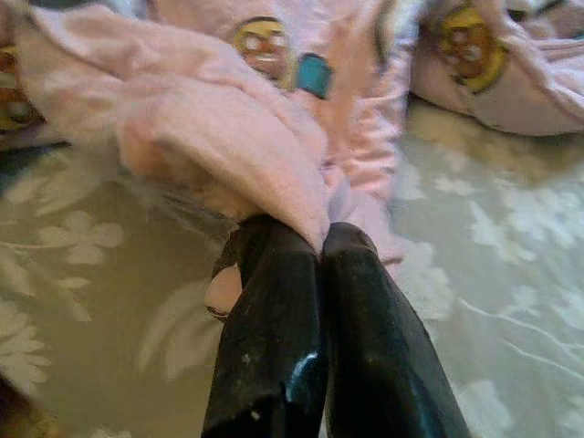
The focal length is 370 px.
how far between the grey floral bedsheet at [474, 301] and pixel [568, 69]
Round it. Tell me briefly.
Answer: That's roughly 24 centimeters.
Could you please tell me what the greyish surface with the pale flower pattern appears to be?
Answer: It appears to be a floral-patterned cloth, such as a bedsheet.
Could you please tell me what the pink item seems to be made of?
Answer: Soft fabric
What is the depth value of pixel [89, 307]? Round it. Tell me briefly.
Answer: Roughly 25 centimeters.
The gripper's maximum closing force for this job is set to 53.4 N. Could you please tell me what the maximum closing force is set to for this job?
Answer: 53.4 N
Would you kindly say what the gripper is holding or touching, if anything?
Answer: The gripper is pinching a fold of pink cloth between its dark fingertips.
